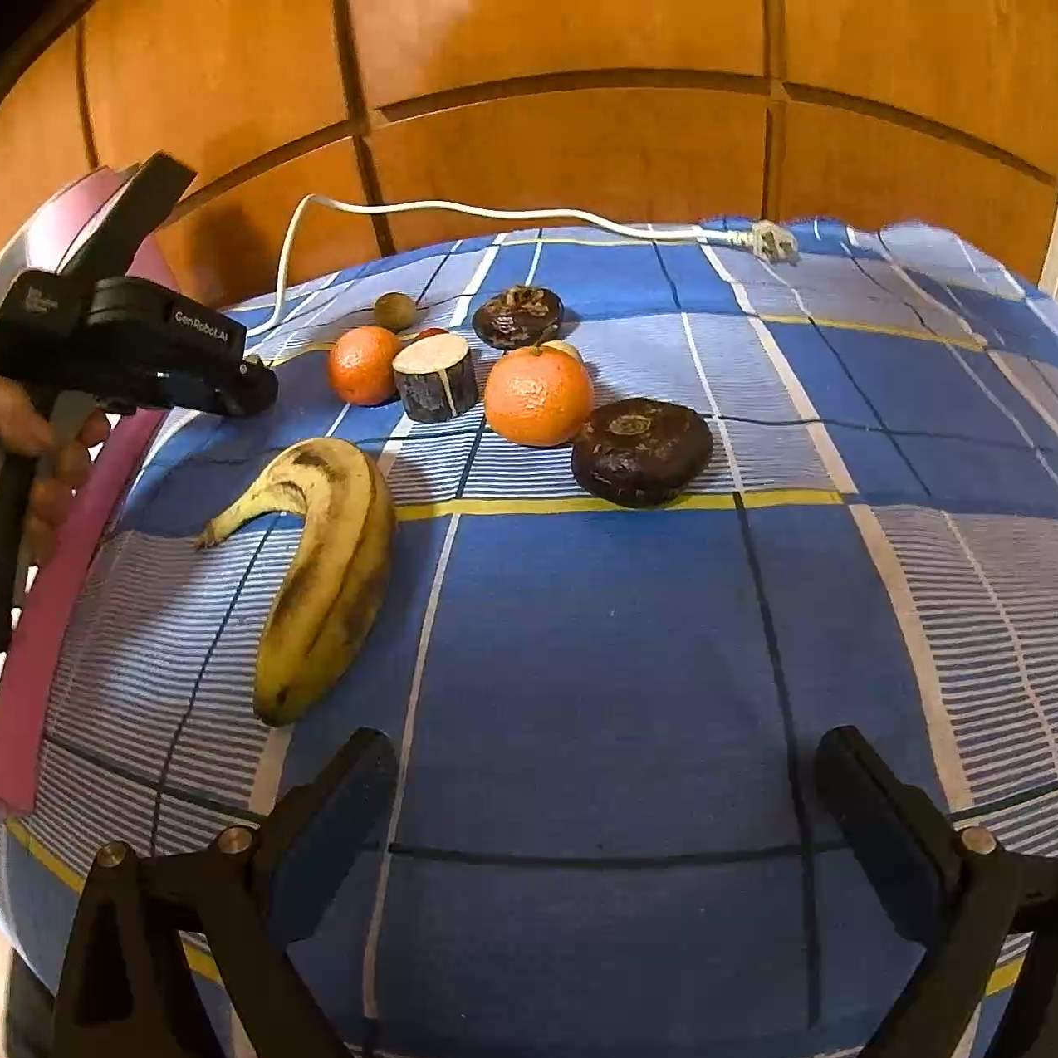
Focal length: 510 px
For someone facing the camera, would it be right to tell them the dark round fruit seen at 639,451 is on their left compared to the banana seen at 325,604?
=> yes
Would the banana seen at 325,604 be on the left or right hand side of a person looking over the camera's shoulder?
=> left
